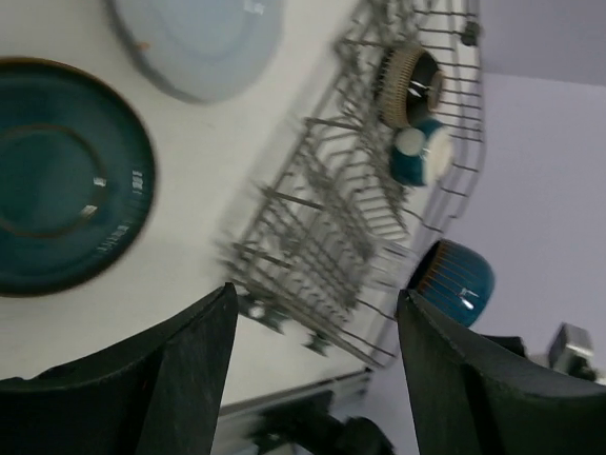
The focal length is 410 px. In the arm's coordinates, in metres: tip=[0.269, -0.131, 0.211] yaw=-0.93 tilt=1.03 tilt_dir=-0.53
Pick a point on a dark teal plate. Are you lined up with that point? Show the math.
Dark teal plate: pixel (76, 158)
Spot straight below the gripper: (46, 177)
Offset right in the image ≈ 0.020 m
Offset up in the image ≈ 0.006 m
Image right, in the arm's axes = (cos(yaw), sin(yaw)) = (cos(-0.93), sin(-0.93)) = (0.598, -0.802)
Image up, in the arm's axes = (-sin(yaw), cos(yaw)) = (0.802, 0.598)
Move = offset right * image right + offset up * image up = 0.020 * (0.598, -0.802) + 0.006 * (0.802, 0.598) = (0.017, -0.012) m
Goal = tip + move = (0.269, -0.131) + (0.017, -0.012) = (0.286, -0.143) m
Distance to move = sqrt(0.017^2 + (-0.012)^2) = 0.021 m
Lined up (within 0.02 m)? 0.021 >= 0.02, so no
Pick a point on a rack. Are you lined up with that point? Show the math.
Rack: pixel (303, 258)
Spot straight below the gripper: (46, 177)
Offset right in the image ≈ 0.248 m
Offset up in the image ≈ -0.188 m
Image right, in the arm's axes = (cos(yaw), sin(yaw)) = (cos(-0.93), sin(-0.93)) = (0.598, -0.802)
Image up, in the arm's axes = (-sin(yaw), cos(yaw)) = (0.802, 0.598)
Move = offset right * image right + offset up * image up = 0.248 * (0.598, -0.802) + (-0.188) * (0.802, 0.598) = (-0.002, -0.311) m
Goal = tip + move = (0.269, -0.131) + (-0.002, -0.311) = (0.267, -0.442) m
Distance to move = sqrt((-0.002)^2 + (-0.311)^2) = 0.311 m
Lined up (within 0.02 m)? 0.311 >= 0.02, so no
